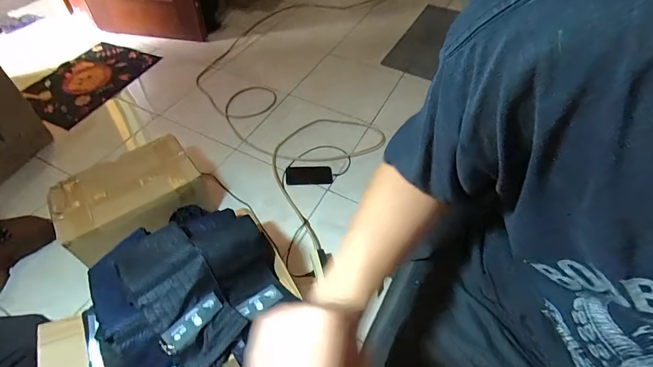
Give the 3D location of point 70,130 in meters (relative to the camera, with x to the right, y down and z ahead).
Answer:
(-1.056, -0.220, 1.340)

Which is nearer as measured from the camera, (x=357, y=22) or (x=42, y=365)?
(x=42, y=365)

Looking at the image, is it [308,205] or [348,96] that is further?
[348,96]

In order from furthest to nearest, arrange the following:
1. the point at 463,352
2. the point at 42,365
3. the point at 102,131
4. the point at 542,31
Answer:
the point at 102,131 → the point at 42,365 → the point at 463,352 → the point at 542,31

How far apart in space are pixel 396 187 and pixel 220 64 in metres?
1.436

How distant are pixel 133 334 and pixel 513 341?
0.592m

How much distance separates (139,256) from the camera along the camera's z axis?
25.82 inches

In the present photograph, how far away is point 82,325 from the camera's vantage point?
64.9 cm

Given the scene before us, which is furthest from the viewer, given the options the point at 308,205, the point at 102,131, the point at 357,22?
the point at 357,22

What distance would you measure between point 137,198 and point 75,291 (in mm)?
405

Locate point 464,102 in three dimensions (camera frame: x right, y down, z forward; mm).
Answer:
(90, -54, 229)

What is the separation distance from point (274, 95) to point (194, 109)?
1.145 ft

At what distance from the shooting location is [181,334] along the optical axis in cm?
62.0

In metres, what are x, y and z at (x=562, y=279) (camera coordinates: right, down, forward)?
(0.206, 0.084, 0.313)

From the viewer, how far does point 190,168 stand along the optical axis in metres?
0.944

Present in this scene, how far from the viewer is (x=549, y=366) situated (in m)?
0.358

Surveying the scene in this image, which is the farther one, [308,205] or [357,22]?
[357,22]

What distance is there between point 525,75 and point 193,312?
655 millimetres

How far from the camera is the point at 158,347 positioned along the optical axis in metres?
0.606

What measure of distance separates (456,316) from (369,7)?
1983 millimetres

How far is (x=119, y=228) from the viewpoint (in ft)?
2.839

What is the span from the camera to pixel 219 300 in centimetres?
67.5

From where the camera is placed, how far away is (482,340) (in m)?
0.380
